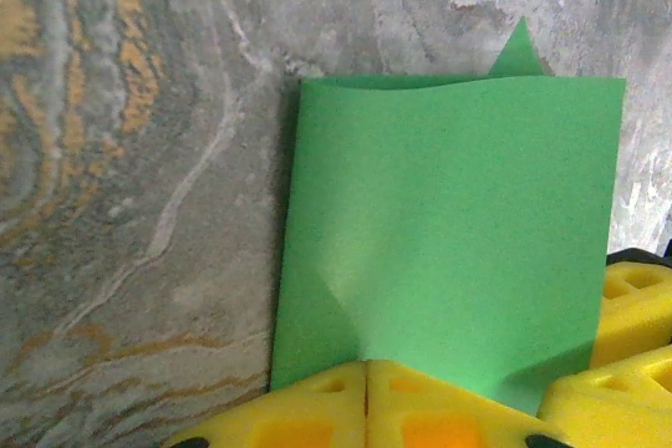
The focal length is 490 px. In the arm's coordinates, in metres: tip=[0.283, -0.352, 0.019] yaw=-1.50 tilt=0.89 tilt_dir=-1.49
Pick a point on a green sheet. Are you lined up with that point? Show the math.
Green sheet: at (448, 212)
Spot straight below the gripper: (347, 377)
Gap right in the image ≈ 0.020 m
Gap up in the image ≈ 0.031 m
Image right, in the arm's axes = (cos(yaw), sin(yaw)) = (cos(-1.50), sin(-1.50)) = (0.071, -0.997)
Image up, in the arm's axes = (-sin(yaw), cos(yaw)) = (0.997, 0.071)
Move = gap right × image right + gap up × image up = 0.020 × (0.071, -0.997) + 0.031 × (0.997, 0.071) = (0.032, -0.018) m
New position = tip + move = (0.283, -0.352) + (0.032, -0.018) = (0.315, -0.370) m
Length of the move = √(0.032² + (-0.018)²) = 0.037 m
Lined up (within 0.02 m)? 0.037 ≥ 0.02, so no
